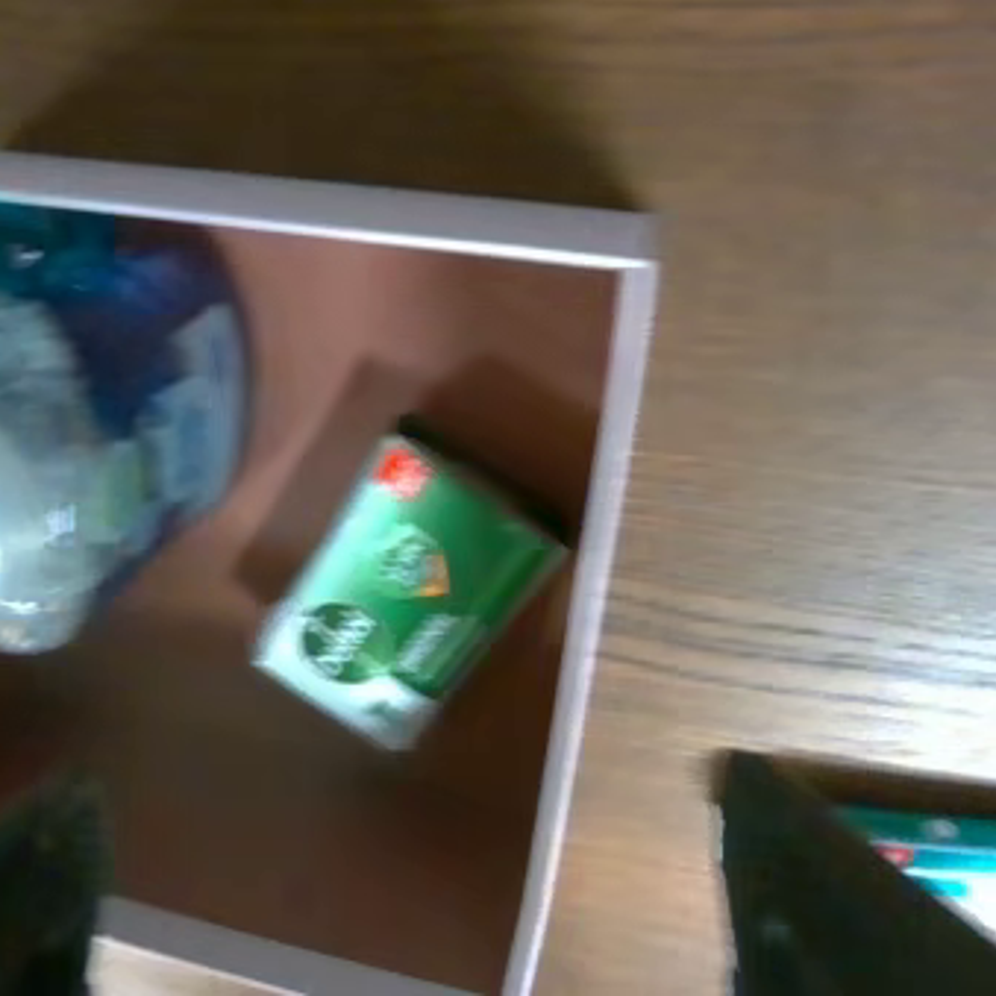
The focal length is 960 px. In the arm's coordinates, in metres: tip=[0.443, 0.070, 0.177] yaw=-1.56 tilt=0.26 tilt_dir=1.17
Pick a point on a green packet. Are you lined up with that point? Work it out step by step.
Green packet: at (433, 559)
Going straight down, the gripper lands at: (551, 384)
Gap right in the picture ≈ -0.027 m
Gap up in the picture ≈ -0.045 m
Picture right, in the arm's axes = (cos(yaw), sin(yaw)) = (cos(-1.56), sin(-1.56)) = (0.011, -1.000)
Picture up, in the arm's axes = (-sin(yaw), cos(yaw)) = (1.000, 0.011)
Move = gap right · picture right + gap up · picture up = -0.027 · (0.011, -1.000) + (-0.045) · (1.000, 0.011) = (-0.045, 0.027) m
Goal = tip + move = (0.443, 0.070) + (-0.045, 0.027) = (0.398, 0.097) m
Distance to move = √((-0.045)² + 0.027²) = 0.052 m
Lined up (within 0.02 m)? 0.052 ≥ 0.02, so no
